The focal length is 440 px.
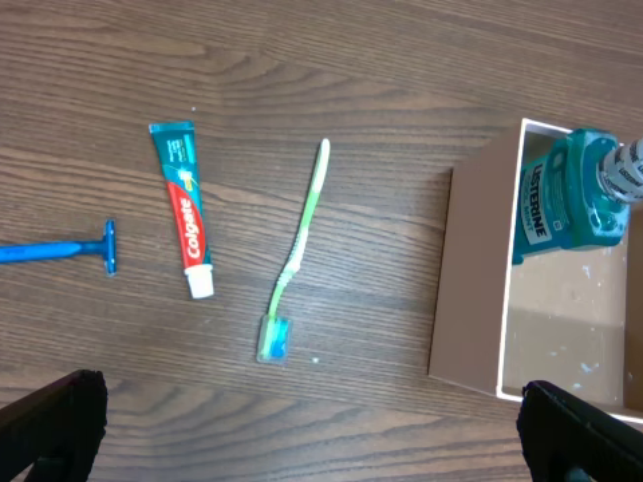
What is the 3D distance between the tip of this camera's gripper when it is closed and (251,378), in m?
0.26

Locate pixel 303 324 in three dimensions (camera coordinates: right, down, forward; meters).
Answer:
(-0.015, 0.067, 0.349)

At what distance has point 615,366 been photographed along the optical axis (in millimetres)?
392

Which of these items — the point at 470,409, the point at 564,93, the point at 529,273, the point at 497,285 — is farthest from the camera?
the point at 564,93

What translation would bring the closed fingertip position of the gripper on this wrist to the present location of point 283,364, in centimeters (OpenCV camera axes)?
(-2.7, 6.3, 24.5)

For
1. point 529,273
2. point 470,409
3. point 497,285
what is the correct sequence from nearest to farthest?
point 497,285 < point 470,409 < point 529,273

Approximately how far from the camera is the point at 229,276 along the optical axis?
1.131 feet

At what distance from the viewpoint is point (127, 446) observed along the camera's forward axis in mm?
310

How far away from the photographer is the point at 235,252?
0.35 m

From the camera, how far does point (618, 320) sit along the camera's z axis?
0.40 meters

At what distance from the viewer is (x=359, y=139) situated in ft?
1.27

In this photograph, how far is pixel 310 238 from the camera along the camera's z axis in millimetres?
362

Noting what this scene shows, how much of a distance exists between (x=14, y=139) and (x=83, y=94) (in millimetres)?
64

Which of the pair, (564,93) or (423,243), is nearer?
(423,243)

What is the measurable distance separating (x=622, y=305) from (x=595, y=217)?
0.652 feet

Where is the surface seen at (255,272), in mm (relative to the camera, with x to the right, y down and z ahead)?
(-54, 25, 349)

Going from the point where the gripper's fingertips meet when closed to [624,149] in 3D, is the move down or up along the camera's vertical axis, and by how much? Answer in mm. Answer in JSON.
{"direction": "up", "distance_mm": 84}

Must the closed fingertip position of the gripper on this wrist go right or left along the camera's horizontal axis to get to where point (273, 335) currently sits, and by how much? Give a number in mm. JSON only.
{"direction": "left", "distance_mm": 33}

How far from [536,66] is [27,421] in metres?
0.49

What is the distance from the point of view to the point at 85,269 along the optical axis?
0.33m

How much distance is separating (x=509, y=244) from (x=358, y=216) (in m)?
0.13

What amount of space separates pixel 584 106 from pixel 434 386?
0.32 metres

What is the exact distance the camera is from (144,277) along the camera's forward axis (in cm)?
33.3

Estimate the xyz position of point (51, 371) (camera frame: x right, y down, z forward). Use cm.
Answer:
(-19.7, 9.5, 30.9)

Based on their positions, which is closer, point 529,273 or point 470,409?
point 470,409

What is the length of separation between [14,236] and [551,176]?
0.39 meters

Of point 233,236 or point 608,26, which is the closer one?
point 233,236
